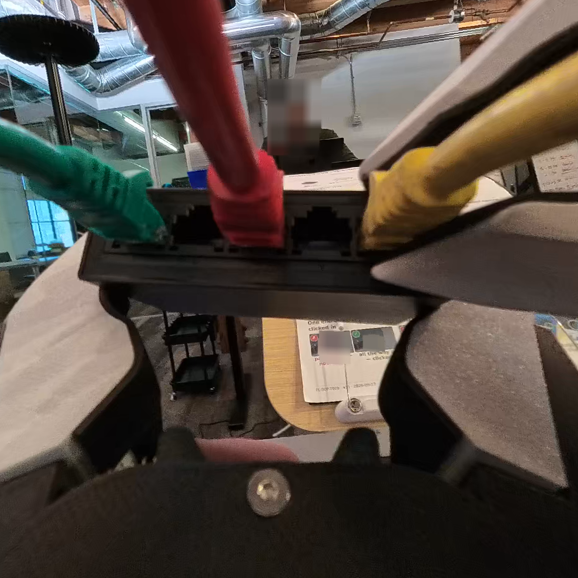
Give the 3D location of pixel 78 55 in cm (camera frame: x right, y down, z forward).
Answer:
(-95.6, -106.7, 141.4)

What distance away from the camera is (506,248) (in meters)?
0.051

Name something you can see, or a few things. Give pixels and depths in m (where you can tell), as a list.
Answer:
- black switch (228, 278): 0.078 m
- black stand (43, 38): 1.274 m
- printed sheet (341, 359)
- red plug (246, 205): 0.059 m
- green plug (120, 205): 0.061 m
- yellow plug (409, 201): 0.053 m

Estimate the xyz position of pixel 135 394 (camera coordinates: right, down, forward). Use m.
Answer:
(-0.030, 0.020, 0.070)

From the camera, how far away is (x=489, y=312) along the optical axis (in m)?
0.087

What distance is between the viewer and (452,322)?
0.084 m

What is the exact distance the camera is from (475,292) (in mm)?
59

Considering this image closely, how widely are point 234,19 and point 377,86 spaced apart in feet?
7.603

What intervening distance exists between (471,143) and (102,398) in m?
0.072

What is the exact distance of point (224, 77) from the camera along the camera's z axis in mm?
35

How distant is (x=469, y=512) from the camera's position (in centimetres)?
5.2

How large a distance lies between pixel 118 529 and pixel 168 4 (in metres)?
0.061

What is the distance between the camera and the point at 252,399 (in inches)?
84.32

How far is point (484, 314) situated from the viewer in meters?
0.087

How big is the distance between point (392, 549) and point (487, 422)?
0.097ft
